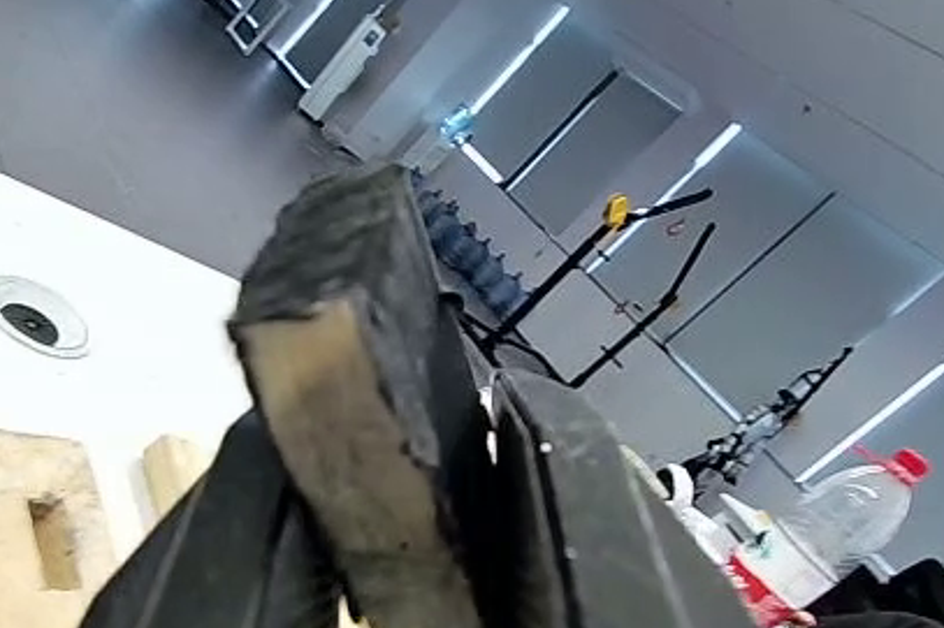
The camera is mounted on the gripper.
Judging from the image, the bottle @ column 850, row 515 is about 6.2 inches long.
